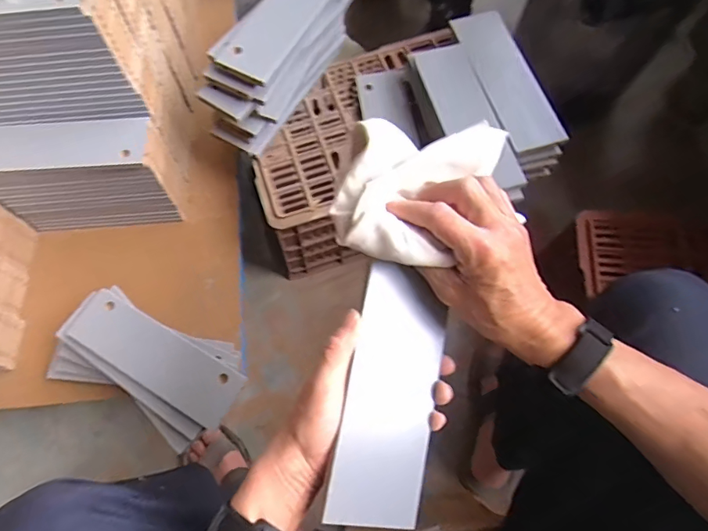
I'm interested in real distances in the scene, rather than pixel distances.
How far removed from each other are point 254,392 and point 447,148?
63.6 centimetres

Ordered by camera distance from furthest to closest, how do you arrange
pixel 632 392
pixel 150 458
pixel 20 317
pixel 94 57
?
pixel 150 458 → pixel 20 317 → pixel 94 57 → pixel 632 392

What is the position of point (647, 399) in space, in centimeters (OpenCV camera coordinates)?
(20.9, 9.6, 34.5)

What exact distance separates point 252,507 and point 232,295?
0.477 meters

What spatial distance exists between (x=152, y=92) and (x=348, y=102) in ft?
1.135

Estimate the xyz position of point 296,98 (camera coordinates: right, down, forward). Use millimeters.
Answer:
(-95, -270, 739)

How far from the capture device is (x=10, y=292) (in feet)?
2.395

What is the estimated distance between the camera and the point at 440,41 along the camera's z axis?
0.783 meters

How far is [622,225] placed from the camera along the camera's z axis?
73.5 cm

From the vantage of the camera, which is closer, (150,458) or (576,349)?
(576,349)

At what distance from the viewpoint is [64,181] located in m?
0.688

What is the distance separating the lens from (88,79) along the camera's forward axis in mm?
620

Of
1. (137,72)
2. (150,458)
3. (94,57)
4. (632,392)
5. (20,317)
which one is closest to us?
(632,392)

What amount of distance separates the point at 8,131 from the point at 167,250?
0.293 meters

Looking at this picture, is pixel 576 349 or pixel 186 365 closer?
pixel 576 349

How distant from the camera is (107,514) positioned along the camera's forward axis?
1.222ft

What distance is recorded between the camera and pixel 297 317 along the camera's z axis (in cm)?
90.3

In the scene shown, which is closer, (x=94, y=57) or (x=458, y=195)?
(x=458, y=195)

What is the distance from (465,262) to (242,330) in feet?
1.690

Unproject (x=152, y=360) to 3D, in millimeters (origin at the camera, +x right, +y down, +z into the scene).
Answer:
(-287, 136, 636)

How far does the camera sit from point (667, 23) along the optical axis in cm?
67.0

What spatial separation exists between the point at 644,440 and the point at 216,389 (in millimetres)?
489

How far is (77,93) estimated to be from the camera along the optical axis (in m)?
0.640
